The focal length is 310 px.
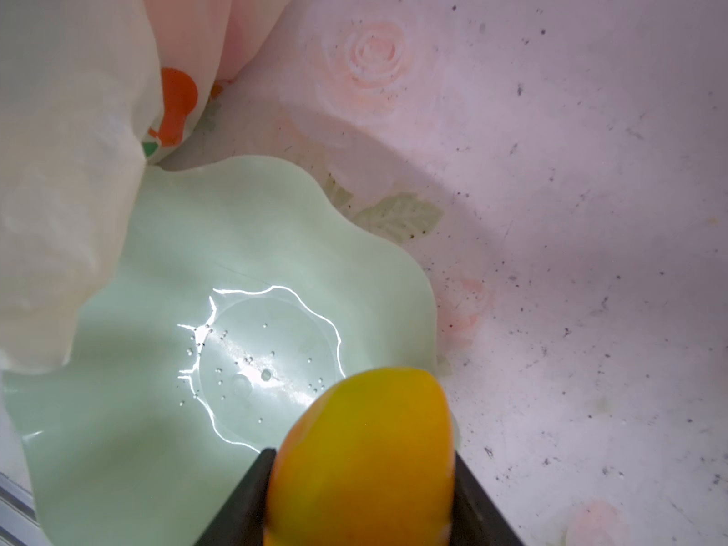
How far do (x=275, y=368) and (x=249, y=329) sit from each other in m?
0.029

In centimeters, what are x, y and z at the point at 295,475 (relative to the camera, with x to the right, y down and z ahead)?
(-1.5, 4.1, 6.3)

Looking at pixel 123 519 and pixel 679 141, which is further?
pixel 679 141

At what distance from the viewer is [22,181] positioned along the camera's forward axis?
0.062 meters

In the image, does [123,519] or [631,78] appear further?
[631,78]

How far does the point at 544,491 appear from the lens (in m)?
0.190

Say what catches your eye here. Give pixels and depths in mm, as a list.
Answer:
- pale green dish (212, 264): 182 mm
- red-yellow mango (363, 454): 64 mm

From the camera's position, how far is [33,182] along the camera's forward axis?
0.064m

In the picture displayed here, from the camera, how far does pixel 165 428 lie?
7.40 inches

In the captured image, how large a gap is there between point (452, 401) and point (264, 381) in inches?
4.82

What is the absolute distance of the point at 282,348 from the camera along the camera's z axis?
0.639ft

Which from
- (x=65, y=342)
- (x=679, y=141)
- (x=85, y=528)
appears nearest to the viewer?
(x=65, y=342)

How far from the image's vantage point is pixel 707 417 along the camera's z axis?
0.594 feet

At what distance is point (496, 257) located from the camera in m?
0.188

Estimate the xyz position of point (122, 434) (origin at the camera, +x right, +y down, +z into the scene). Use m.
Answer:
(-0.142, 0.089, 0.172)

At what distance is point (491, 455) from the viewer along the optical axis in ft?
0.629

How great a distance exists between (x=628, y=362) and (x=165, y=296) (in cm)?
28.1

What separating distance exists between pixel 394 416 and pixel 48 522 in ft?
0.661
